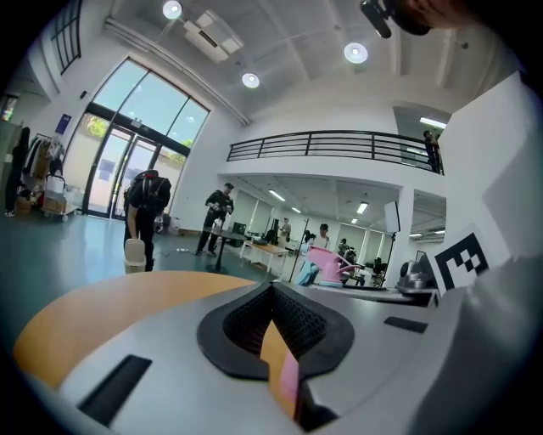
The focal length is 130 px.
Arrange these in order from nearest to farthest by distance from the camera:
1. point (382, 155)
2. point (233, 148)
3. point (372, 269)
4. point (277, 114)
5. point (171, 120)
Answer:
point (382, 155)
point (171, 120)
point (277, 114)
point (233, 148)
point (372, 269)

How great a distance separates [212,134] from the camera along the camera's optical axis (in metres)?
2.921

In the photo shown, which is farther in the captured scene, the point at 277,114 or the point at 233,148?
the point at 233,148

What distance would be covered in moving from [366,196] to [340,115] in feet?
5.833

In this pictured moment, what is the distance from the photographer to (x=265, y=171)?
2.532 metres

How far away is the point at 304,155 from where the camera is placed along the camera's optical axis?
7.174 feet

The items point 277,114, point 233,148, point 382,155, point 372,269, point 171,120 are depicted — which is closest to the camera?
point 382,155

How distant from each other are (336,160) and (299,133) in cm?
106.9

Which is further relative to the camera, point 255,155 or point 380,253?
point 380,253

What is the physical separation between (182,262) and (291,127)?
341.5cm

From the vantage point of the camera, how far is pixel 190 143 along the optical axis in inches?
105.74

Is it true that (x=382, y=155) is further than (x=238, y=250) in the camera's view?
No

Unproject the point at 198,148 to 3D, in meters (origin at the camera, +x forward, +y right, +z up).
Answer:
(2.773, -1.824, 1.878)

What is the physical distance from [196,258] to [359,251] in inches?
201.25

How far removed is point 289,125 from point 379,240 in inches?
202.19

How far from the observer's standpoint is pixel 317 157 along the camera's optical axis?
1999 mm

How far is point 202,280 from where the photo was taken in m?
0.444

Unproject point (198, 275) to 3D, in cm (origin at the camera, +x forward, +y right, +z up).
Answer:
(46.7, -29.8, -22.4)

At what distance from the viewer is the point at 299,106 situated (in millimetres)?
2488

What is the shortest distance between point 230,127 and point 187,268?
12.698 feet

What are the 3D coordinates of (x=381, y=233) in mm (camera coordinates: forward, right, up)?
(4101, 4358, -459)

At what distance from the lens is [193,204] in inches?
120.76

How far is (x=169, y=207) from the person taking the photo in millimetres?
2666
